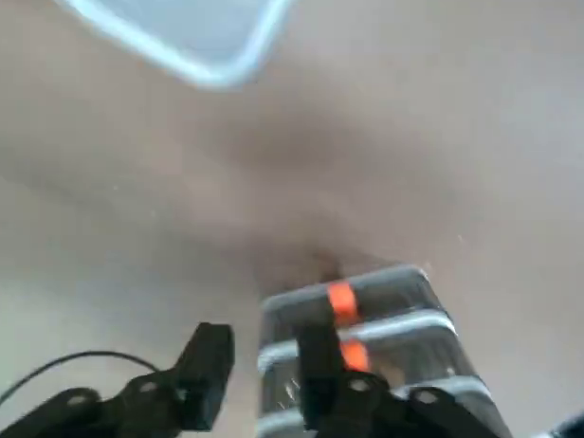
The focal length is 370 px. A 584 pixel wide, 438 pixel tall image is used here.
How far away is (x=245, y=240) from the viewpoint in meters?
0.262

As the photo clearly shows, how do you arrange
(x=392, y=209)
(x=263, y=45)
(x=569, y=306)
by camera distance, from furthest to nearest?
(x=569, y=306) → (x=392, y=209) → (x=263, y=45)

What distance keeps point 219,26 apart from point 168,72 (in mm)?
39

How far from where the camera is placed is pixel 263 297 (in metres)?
0.289

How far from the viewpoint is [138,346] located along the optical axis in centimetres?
31.3

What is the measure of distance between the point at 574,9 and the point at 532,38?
0.022 metres

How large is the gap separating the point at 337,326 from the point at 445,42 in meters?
0.182

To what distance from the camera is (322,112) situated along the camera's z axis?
0.717 feet

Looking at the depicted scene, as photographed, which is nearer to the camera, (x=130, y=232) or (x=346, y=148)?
(x=346, y=148)

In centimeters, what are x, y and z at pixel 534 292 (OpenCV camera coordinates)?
(19.4, 5.9, 29.1)

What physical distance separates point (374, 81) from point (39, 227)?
0.795ft

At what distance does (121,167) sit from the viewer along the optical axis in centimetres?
23.3

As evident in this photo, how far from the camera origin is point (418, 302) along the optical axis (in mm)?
243

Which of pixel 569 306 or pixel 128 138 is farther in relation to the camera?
pixel 569 306

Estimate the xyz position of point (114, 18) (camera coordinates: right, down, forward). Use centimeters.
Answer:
(-9.3, -10.5, 19.1)

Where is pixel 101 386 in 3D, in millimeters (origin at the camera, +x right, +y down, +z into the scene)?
(-178, 157, 337)

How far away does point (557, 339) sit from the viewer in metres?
0.319

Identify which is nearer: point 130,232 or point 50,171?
point 50,171

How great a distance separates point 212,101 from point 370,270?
0.536 ft

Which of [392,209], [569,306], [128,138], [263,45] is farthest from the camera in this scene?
[569,306]

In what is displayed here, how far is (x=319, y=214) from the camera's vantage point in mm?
253

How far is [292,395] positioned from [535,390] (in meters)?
0.282

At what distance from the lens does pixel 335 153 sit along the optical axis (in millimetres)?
231
